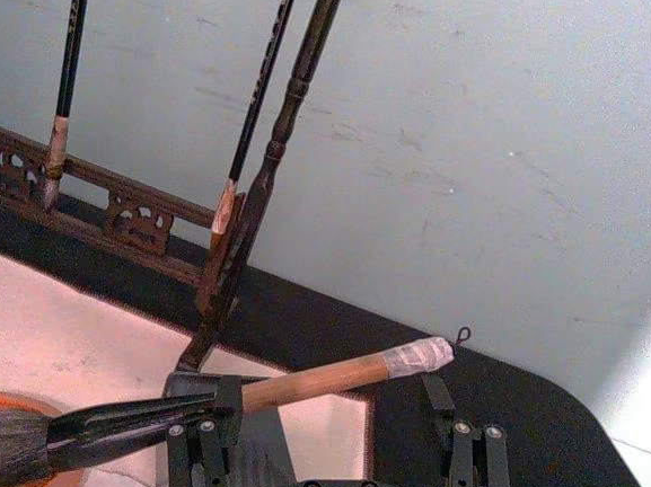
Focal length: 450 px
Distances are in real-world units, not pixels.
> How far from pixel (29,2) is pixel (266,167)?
34.1 centimeters
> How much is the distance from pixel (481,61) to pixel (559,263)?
21.5 centimeters
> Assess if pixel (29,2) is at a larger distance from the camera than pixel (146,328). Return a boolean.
true
